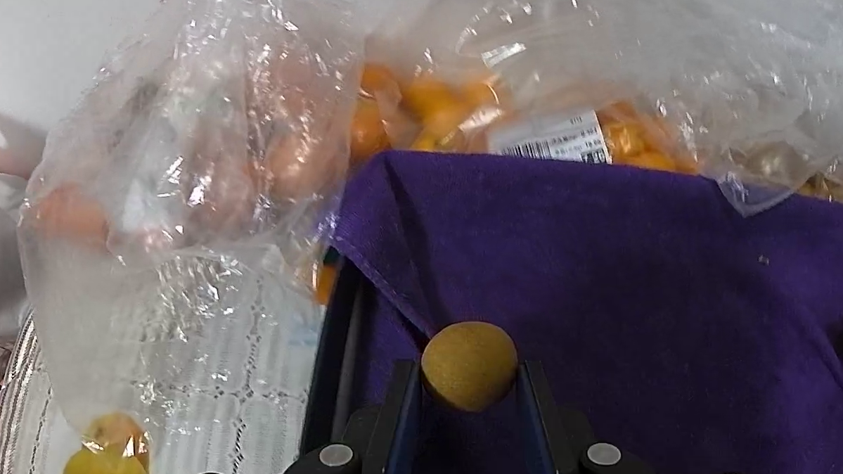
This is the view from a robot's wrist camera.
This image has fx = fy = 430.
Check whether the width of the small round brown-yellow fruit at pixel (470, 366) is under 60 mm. Yes.
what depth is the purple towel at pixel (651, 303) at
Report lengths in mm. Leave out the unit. 178
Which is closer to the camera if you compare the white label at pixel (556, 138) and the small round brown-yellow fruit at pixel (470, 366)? small round brown-yellow fruit
